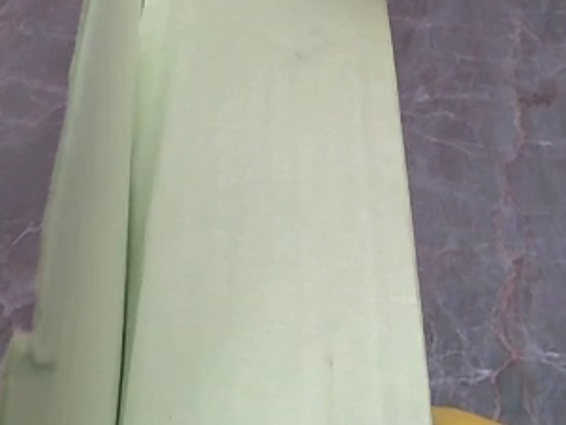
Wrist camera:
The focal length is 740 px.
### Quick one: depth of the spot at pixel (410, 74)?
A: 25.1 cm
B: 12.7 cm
A

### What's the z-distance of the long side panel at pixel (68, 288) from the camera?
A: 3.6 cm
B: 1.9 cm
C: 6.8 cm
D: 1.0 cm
C

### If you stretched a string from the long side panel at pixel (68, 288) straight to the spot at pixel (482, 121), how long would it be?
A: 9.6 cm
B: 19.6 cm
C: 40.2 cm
B

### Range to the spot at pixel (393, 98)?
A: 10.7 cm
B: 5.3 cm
A

